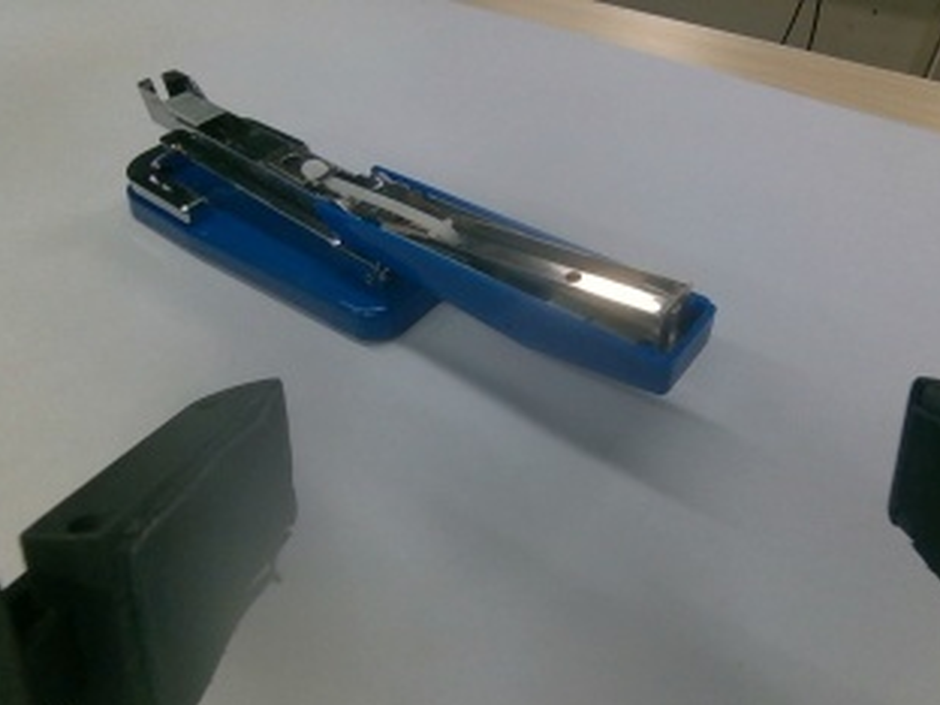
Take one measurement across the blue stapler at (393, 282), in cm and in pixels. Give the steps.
Actual size ≈ 4.6 cm
Opposite edges: (371, 337), (433, 187)
Apparent size = √((433 − 371)² + (337 − 187)²) = 162 px
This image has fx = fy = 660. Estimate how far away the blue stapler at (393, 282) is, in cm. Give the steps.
Distance = focal length × actual size ÷ apparent size = 660 × 4.6 ÷ 162 = 18.7 cm
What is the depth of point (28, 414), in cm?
17.6
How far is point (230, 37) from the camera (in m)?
0.350
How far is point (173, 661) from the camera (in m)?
0.061
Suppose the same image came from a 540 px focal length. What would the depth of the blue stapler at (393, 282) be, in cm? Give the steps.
Distance = focal length × actual size ÷ apparent size = 540 × 4.6 ÷ 162 = 15.3 cm
